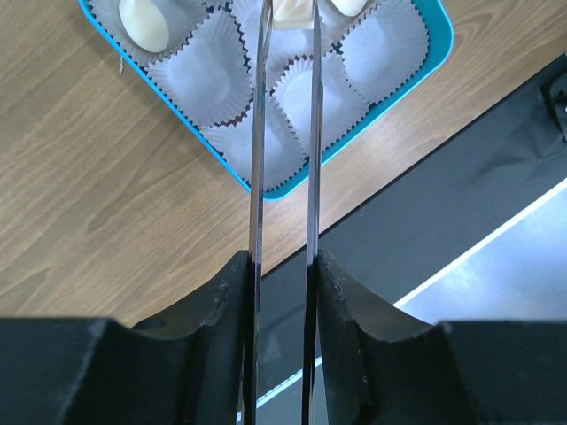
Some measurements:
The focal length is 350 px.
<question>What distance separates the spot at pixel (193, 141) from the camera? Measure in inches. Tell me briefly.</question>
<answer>The camera sees the spot at pixel (193, 141) at a depth of 11.3 inches.</answer>
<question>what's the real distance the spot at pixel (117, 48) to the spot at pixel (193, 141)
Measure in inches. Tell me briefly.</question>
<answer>From the spot at pixel (117, 48) to the spot at pixel (193, 141) it is 3.7 inches.</answer>
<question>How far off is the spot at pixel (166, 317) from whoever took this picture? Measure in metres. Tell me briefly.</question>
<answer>Relative to the camera, the spot at pixel (166, 317) sits at a depth of 0.077 metres.</answer>
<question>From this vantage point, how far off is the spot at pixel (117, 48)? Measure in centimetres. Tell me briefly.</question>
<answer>In this image, the depth of the spot at pixel (117, 48) is roughly 20.7 centimetres.</answer>
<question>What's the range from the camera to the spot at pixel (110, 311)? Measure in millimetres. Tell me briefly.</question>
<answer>The spot at pixel (110, 311) has a depth from the camera of 325 millimetres.</answer>
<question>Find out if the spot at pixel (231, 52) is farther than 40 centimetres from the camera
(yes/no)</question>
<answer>No</answer>
